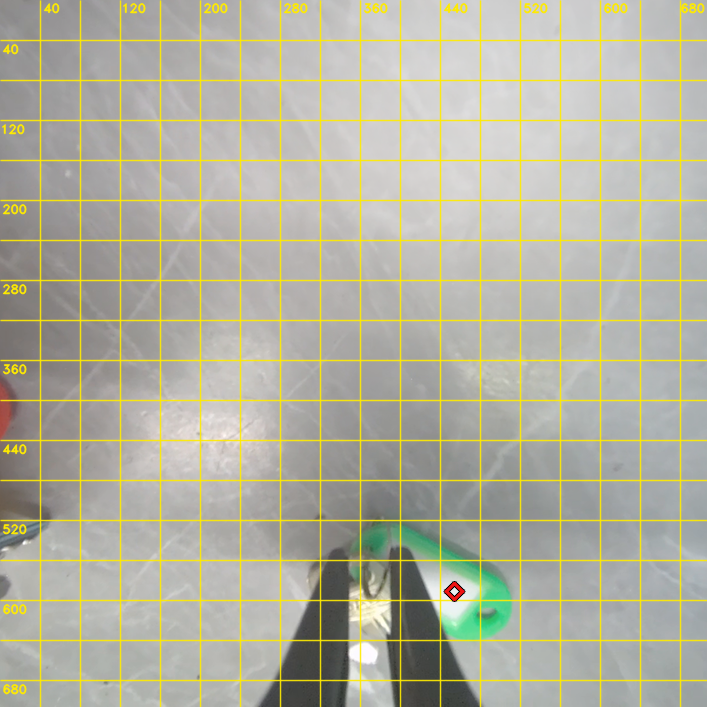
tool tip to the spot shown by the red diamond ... 3 cm
